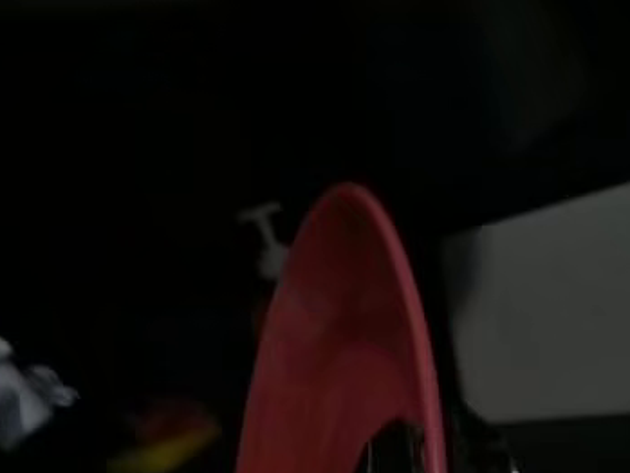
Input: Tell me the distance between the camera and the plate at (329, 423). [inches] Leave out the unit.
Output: 8.2
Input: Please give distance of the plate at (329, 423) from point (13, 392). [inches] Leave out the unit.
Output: 9.7
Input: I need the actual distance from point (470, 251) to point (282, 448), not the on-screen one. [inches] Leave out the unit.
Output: 19.9
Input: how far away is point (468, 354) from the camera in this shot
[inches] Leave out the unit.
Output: 27.7
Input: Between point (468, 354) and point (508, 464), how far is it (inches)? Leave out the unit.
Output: 25.1
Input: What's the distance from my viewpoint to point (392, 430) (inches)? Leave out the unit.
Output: 3.8
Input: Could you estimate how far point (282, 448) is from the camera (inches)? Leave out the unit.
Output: 9.1
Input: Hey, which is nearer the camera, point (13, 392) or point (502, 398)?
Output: point (13, 392)
